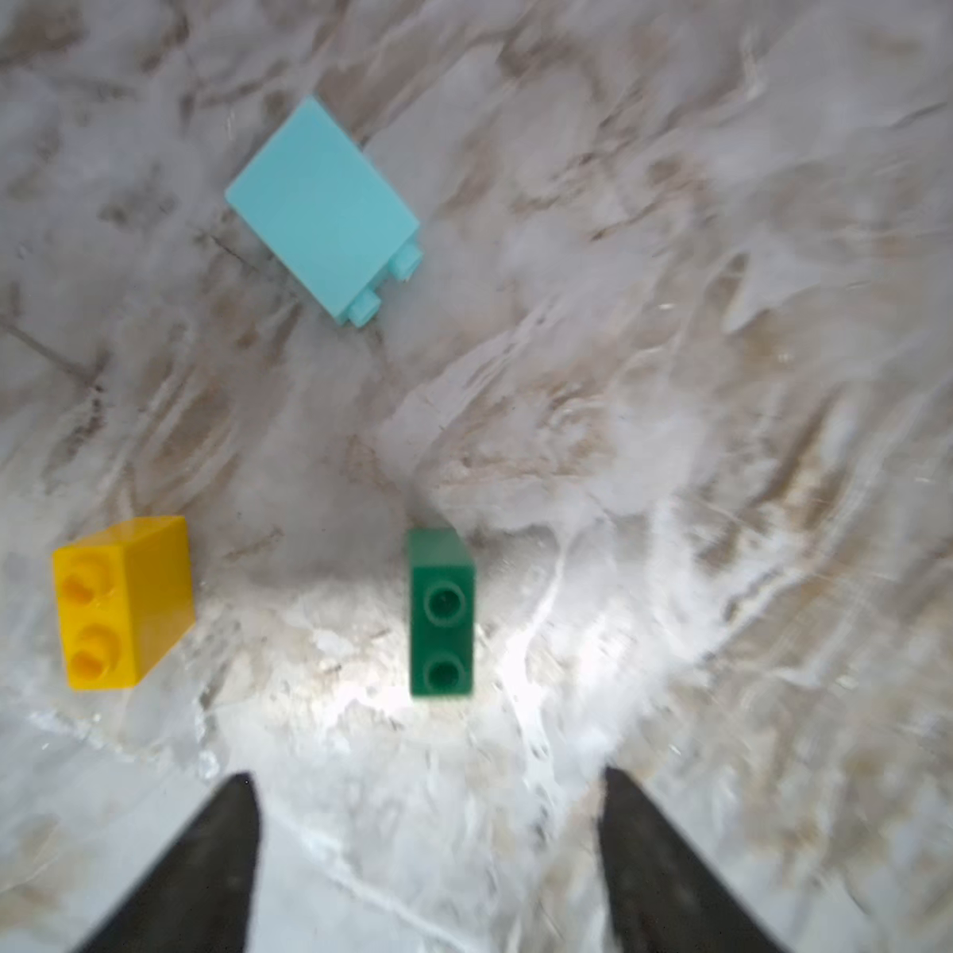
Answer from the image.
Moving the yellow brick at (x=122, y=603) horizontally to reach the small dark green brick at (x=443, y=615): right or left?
right
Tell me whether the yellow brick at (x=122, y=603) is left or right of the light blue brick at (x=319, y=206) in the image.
left
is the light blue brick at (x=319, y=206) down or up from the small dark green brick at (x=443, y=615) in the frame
up
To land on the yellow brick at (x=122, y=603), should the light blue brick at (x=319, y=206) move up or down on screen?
down
